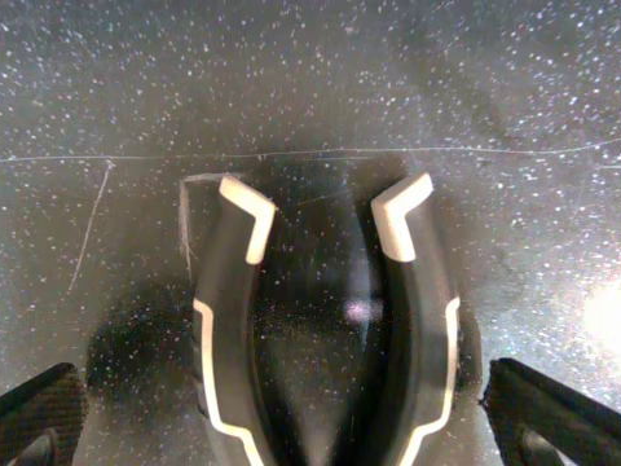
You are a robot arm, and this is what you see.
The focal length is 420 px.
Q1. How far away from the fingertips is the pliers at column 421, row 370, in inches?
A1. 1.3 in

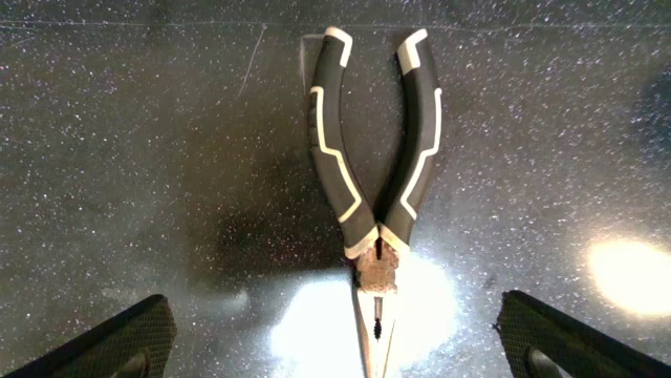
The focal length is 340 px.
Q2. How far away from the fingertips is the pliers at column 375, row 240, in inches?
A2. 2.1 in

